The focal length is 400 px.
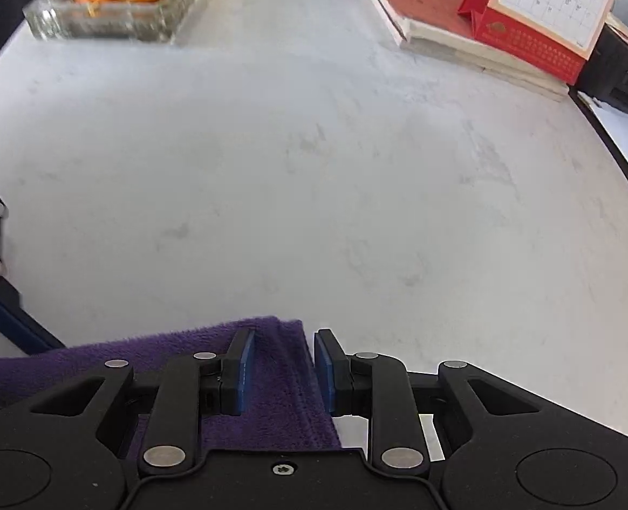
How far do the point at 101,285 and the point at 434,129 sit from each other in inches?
10.57

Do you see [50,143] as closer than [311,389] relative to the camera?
No

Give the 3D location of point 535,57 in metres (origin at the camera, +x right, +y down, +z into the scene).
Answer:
(0.275, -0.235, 0.396)

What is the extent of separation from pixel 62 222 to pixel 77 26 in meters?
0.20

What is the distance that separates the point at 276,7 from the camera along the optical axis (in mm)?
367

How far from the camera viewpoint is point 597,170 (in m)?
0.38

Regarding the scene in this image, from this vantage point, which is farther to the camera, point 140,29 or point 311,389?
point 140,29

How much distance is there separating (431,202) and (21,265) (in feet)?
0.81

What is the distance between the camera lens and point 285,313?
0.19 m

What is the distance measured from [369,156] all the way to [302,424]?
182mm

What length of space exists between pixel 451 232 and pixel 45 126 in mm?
274

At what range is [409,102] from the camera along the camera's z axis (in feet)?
1.05

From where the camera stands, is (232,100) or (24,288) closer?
(24,288)

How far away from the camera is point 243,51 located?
0.992 ft

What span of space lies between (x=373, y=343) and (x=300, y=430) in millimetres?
62

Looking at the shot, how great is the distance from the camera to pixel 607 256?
0.30 m

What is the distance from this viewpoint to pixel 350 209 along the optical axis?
0.24 m

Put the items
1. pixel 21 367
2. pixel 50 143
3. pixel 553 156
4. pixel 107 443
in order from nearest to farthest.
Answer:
pixel 107 443, pixel 21 367, pixel 50 143, pixel 553 156

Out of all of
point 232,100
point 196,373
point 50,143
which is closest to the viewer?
point 196,373

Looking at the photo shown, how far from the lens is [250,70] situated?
288mm

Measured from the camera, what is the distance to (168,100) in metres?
0.25

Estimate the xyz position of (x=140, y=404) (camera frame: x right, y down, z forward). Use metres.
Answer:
(-0.041, 0.036, 0.085)

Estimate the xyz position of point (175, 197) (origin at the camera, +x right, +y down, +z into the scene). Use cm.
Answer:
(-7.5, -3.1, 20.9)
